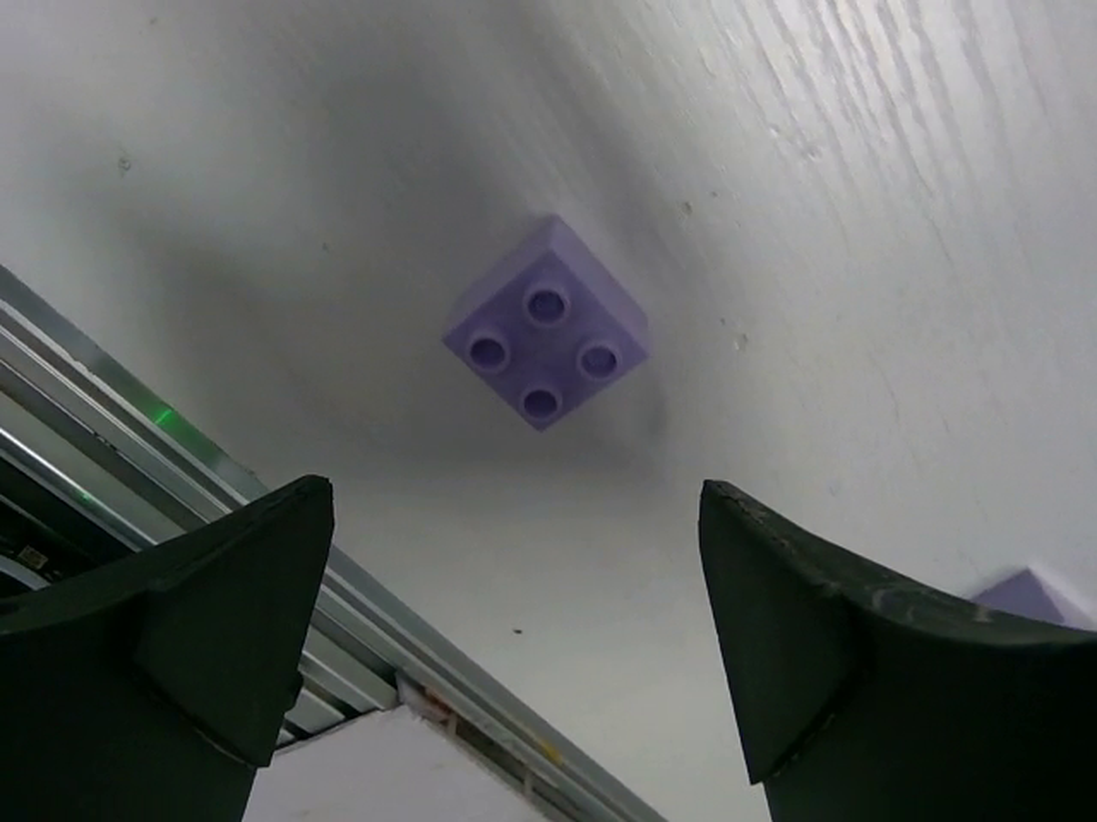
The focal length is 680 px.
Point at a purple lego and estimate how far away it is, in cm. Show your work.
Position in the image: (551, 329)
Endpoints: (488, 384), (611, 275)
Span in pixels = √((611 − 488)² + (384 − 275)²) = 164 px
Physical span ≈ 3.5 cm
Distance = focal length × physical span ÷ span in pixels = 680 × 3.5 ÷ 164 = 14.5 cm
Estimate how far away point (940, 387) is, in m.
0.159
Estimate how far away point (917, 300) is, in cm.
14.7
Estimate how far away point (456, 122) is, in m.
0.133
